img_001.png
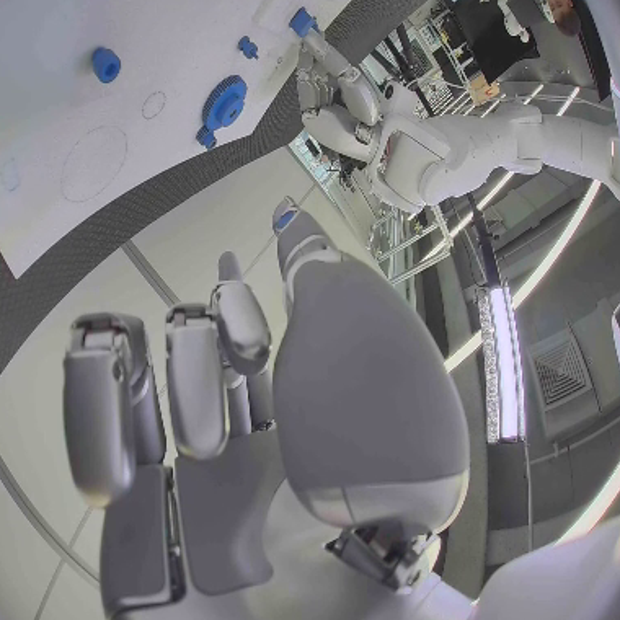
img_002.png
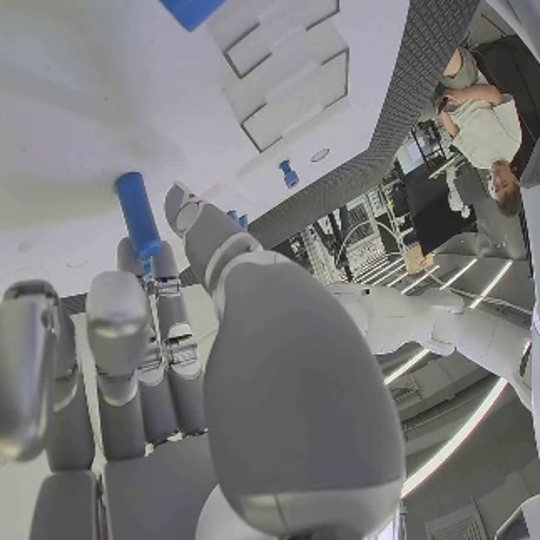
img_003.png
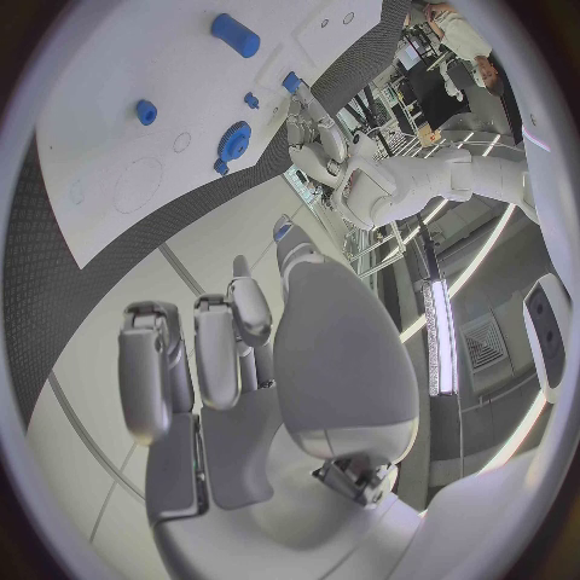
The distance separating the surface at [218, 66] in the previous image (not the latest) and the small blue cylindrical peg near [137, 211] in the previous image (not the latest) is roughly 75 mm.
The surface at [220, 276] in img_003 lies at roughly 1054 mm from the camera.
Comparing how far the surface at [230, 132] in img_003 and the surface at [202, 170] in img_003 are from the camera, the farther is the surface at [202, 170] in img_003.
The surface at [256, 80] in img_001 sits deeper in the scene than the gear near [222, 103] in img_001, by 34 mm.
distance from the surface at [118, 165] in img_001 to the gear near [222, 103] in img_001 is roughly 127 mm
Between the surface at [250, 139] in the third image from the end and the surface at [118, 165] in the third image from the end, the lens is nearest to the surface at [118, 165] in the third image from the end.
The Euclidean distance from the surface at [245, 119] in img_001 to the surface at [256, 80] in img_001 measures 82 mm.
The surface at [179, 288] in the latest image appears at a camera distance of 875 mm.
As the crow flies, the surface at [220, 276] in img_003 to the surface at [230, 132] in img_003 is 937 mm.
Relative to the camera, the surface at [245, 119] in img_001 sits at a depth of 298 mm.
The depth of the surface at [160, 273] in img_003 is 779 mm.
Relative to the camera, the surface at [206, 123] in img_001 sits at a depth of 197 mm.
